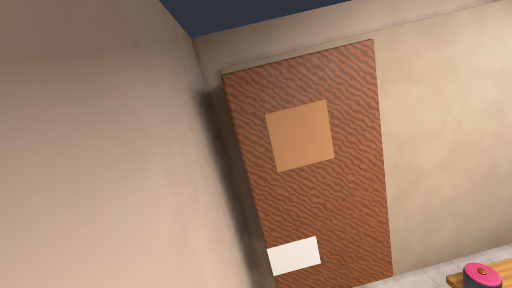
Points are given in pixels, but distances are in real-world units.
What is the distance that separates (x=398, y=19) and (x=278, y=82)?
135.3 cm

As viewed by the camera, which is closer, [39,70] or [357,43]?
[39,70]

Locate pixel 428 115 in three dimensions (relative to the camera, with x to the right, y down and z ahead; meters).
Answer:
(1.453, -0.240, 1.778)

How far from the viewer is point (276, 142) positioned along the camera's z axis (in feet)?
3.55

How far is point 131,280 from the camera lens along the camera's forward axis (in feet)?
1.05

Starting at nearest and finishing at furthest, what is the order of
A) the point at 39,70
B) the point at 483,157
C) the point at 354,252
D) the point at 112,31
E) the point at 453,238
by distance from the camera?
the point at 39,70 → the point at 112,31 → the point at 354,252 → the point at 483,157 → the point at 453,238

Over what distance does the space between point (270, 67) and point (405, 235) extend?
2.15 metres

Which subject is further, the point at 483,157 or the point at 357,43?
the point at 483,157

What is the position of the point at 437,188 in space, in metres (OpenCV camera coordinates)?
(1.686, 0.413, 1.961)

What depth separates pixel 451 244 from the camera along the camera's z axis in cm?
213.8

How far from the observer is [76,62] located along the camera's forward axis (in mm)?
321

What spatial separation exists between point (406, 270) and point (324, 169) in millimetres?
1935

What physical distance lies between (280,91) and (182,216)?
71.7 cm

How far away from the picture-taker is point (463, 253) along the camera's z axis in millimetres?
2181

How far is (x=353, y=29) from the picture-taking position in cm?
162.6

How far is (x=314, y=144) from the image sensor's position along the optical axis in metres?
1.10

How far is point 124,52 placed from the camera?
480 millimetres

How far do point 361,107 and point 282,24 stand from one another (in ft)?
3.02

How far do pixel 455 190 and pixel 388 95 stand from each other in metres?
1.19

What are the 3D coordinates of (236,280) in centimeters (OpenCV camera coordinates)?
(-9.5, 66.6, 103.0)

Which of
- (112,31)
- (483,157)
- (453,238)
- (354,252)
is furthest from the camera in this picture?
(453,238)

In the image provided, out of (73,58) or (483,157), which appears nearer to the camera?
(73,58)

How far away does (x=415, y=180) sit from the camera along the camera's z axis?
6.296 feet
